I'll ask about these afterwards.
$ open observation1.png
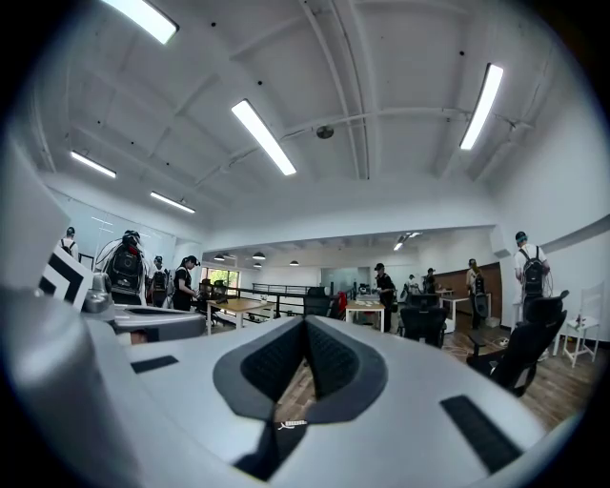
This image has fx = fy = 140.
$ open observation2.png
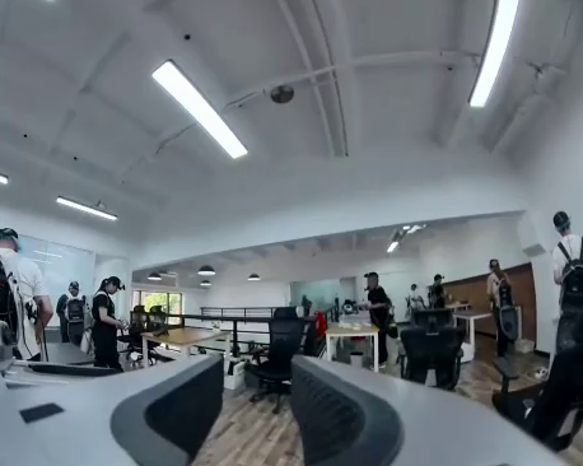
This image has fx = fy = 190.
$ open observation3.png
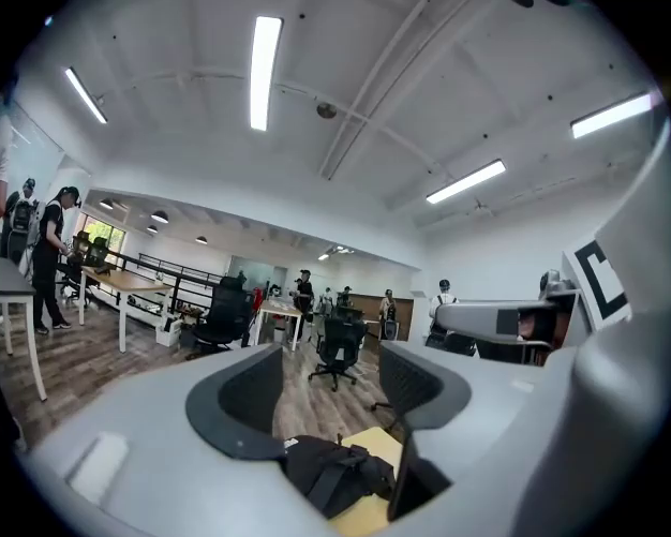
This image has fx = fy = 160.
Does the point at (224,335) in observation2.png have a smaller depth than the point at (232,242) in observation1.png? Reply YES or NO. YES
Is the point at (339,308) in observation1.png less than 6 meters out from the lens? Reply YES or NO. YES
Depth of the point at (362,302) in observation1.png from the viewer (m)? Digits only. 3.25
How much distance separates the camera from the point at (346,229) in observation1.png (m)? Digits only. 2.81
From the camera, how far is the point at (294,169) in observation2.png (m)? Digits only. 3.29
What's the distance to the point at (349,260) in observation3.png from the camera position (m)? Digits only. 5.90
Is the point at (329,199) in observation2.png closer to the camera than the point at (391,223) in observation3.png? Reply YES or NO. YES
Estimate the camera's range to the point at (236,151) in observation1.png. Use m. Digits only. 2.49
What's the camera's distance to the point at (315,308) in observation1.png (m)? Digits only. 2.42
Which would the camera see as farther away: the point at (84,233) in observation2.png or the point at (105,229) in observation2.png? point at (105,229) in observation2.png
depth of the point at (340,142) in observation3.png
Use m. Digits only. 2.23
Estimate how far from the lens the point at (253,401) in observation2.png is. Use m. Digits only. 1.76
